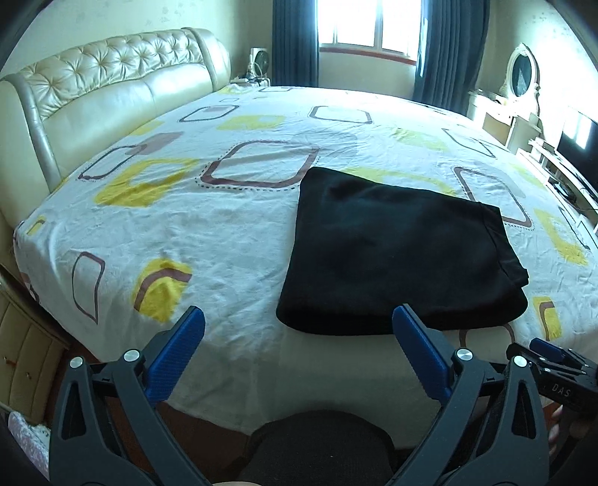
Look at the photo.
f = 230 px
> How far is the black pants near (400, 254) located from the bed near (209, 224), in cm? Tell me briefly.
It comes to 25.3 centimetres.
> Quick one: pixel (374, 187) or the black pants near (400, 254), which is farther out from the camera? Tell me briefly.
My answer is pixel (374, 187).
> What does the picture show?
A folded black piece of fabric lies on a bed in a bedroom, with two gripper devices in the foreground.
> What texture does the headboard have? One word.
Tufted
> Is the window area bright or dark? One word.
Bright
> Which is at less depth: pixel (204, 65) or pixel (436, 95)? Tell me briefly.
Pixel (204, 65), it seems.
> Where along the depth axis is the bed near (209, 224), counting from the camera, in cm? Tell me briefly.
Depth: 31.4 centimetres.
